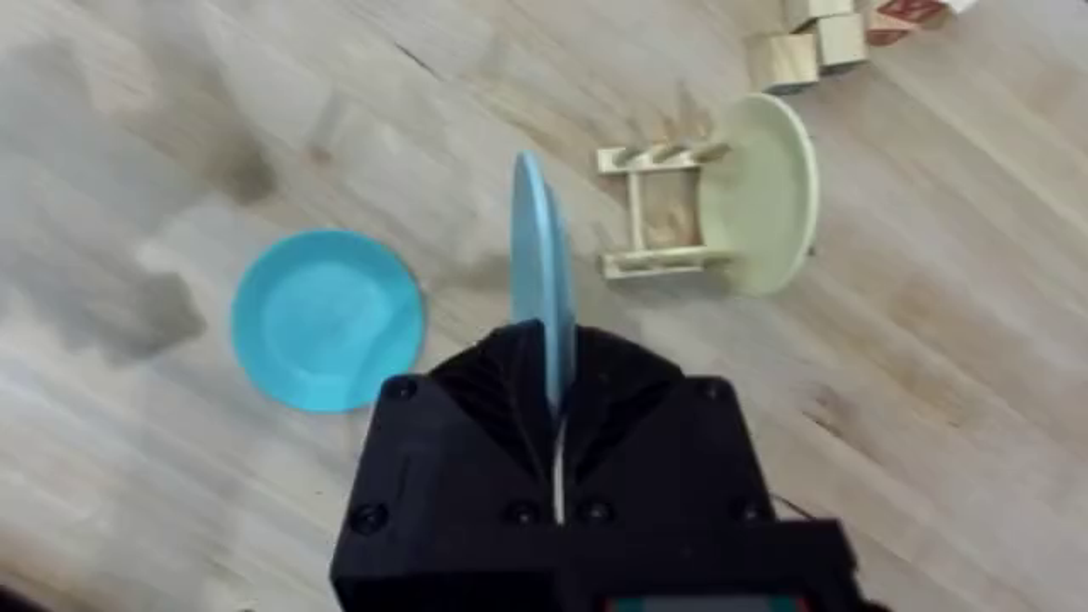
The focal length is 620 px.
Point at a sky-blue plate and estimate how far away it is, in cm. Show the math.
Pixel: (327, 311)
Edge pixels: (253, 383), (397, 258)
Size in pixels = √((397 − 253)² + (383 − 258)²) = 191 px
Physical size ≈ 11.6 cm
Depth = focal length × physical size / size in pixels = 620 × 11.6 / 191 = 37.7 cm
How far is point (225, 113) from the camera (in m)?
0.379
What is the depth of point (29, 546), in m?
0.376
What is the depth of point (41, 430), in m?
0.374
